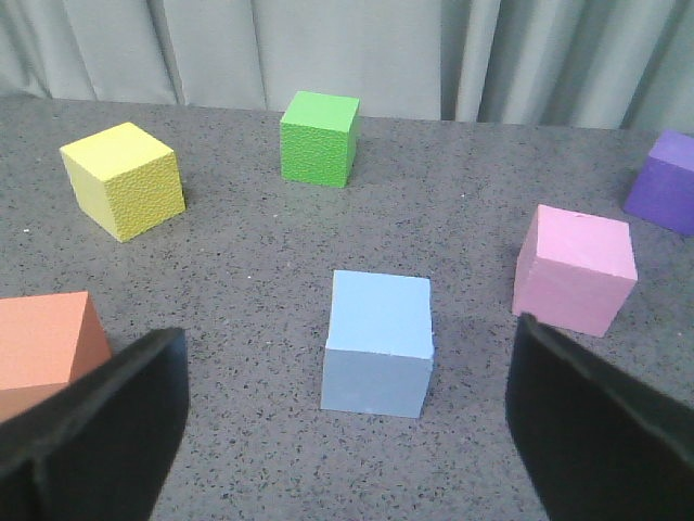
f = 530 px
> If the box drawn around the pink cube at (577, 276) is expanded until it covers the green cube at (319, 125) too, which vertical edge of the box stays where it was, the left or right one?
right
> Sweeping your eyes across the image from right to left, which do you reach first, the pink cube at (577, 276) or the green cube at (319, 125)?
the pink cube
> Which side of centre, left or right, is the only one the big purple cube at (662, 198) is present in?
right
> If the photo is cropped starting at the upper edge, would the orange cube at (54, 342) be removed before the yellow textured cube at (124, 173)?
no
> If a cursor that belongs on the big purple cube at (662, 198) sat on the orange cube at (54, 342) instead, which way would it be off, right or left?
left
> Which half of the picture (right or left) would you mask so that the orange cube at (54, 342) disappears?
left
